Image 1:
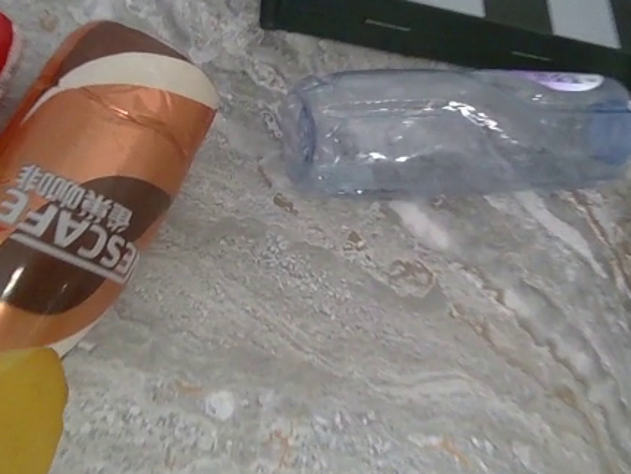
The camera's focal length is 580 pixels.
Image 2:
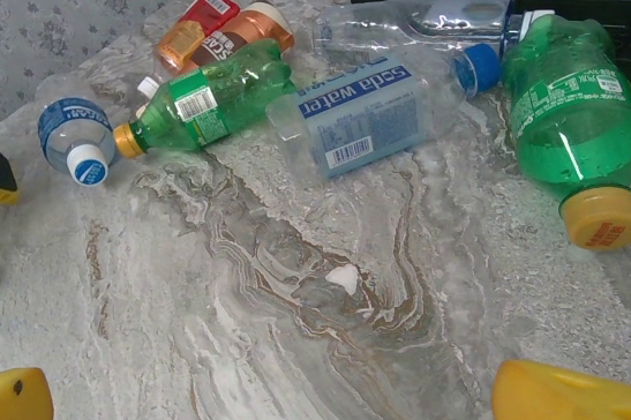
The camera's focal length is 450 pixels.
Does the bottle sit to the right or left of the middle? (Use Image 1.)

right

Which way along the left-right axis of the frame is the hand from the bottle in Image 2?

left

